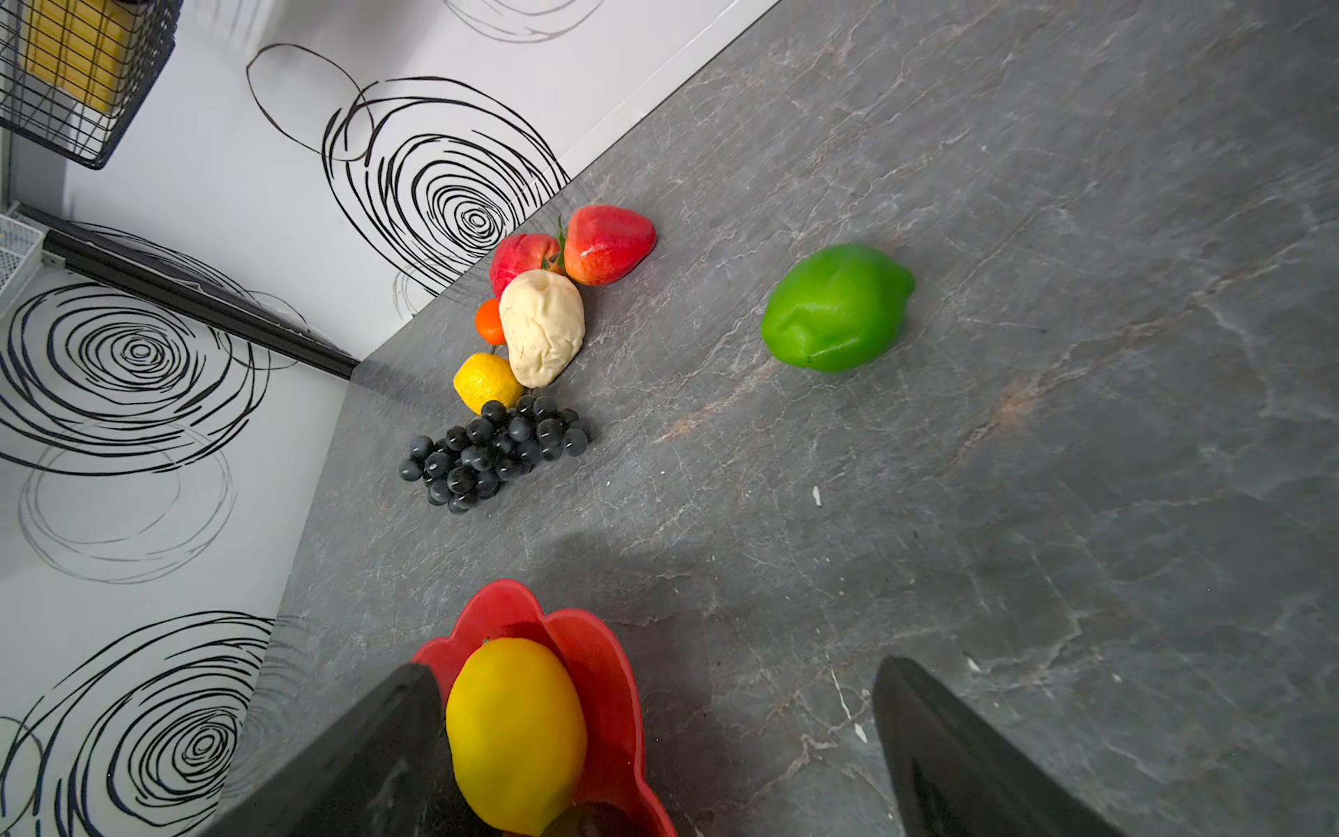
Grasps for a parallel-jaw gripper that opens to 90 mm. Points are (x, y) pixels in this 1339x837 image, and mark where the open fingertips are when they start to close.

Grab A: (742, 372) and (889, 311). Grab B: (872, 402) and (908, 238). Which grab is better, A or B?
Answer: B

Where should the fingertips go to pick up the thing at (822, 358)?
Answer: [[761, 347], [939, 295]]

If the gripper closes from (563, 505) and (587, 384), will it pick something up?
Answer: No

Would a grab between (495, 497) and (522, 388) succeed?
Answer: Yes

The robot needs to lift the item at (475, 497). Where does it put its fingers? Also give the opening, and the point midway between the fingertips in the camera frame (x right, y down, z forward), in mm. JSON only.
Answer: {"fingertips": [[504, 485], [508, 402]], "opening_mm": 70, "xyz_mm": [-116, 18, 363]}

